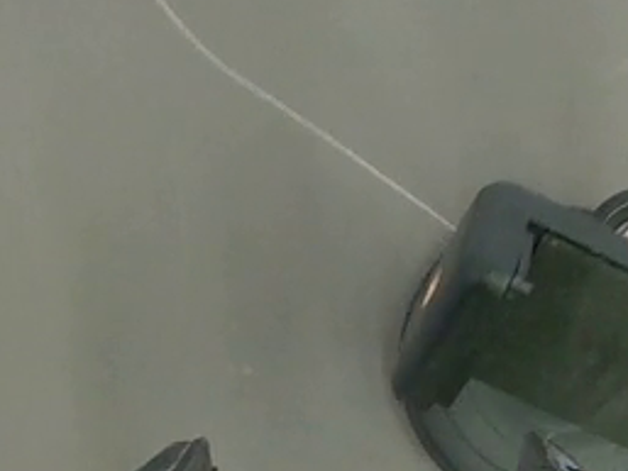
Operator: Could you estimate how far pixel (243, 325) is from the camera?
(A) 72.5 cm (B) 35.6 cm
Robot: B
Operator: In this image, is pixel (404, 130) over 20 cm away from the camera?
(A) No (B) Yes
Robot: B
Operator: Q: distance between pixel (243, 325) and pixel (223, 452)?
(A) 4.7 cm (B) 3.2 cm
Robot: A
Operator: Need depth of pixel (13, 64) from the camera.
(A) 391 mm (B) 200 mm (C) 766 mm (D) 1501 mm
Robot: A
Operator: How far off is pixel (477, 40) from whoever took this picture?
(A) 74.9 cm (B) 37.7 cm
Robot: B
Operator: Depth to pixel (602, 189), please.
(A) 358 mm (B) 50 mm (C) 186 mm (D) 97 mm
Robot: A
